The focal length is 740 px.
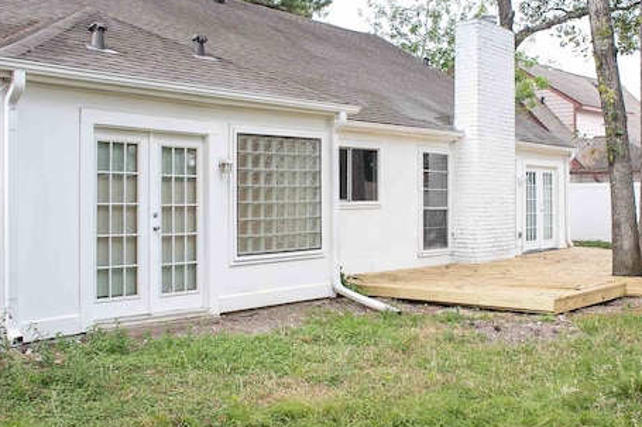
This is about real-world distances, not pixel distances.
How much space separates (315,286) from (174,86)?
10.6ft

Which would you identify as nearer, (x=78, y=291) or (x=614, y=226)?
(x=78, y=291)

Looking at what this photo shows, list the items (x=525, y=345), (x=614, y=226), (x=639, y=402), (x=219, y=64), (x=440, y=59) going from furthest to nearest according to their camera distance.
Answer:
(x=440, y=59)
(x=614, y=226)
(x=219, y=64)
(x=525, y=345)
(x=639, y=402)

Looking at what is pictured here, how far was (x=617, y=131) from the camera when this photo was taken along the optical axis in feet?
35.9

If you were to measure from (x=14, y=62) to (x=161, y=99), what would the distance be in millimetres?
1663

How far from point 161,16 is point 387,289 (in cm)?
543

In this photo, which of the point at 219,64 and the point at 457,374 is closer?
the point at 457,374

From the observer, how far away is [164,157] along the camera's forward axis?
309 inches

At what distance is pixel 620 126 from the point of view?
35.7ft

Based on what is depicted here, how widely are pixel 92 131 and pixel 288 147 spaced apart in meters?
2.67

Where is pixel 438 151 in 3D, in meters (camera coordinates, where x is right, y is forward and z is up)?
(2.03, 12.78, 1.08)

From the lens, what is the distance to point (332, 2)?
23436mm

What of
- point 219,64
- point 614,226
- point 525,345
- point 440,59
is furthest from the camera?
point 440,59

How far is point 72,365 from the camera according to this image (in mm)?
5688

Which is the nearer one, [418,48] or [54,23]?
[54,23]

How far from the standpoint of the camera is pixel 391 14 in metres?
30.9

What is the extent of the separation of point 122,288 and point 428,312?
144 inches

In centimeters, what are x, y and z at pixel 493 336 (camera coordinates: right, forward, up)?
(172, 733, -123)

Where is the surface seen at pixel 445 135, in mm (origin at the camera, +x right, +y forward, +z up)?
(2131, 12634, 1330)

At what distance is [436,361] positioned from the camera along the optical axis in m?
5.94

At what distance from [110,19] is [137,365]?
14.9 feet

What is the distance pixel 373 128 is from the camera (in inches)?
437

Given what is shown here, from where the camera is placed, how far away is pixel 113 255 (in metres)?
7.38
